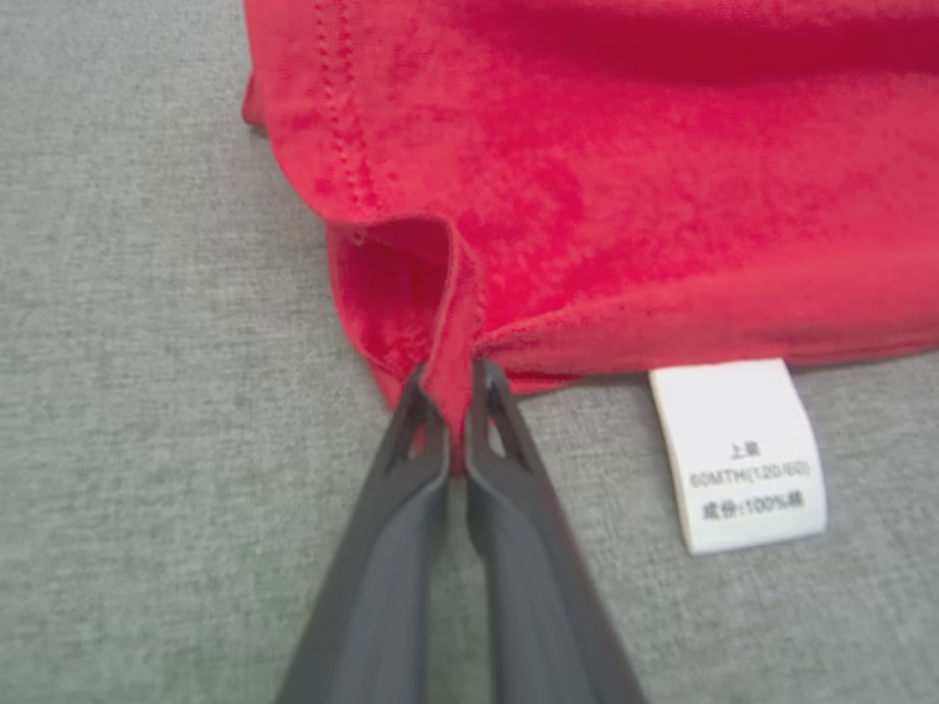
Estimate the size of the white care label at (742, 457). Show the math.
Real size ≈ 3.2 cm
Opposite edges: (722, 363), (761, 544)
Size in pixels = √((761 − 722)² + (544 − 363)²) = 185 px
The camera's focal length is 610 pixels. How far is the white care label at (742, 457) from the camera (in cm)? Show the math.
Distance from the camera = focal length × real size ÷ size in pixels = 610 × 3.2 ÷ 185 = 10.6 cm
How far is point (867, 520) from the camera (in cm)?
10.6
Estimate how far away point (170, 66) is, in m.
0.160
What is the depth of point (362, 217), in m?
0.108
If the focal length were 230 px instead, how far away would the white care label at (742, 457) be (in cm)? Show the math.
Distance from the camera = focal length × real size ÷ size in pixels = 230 × 3.2 ÷ 185 = 4.0 cm
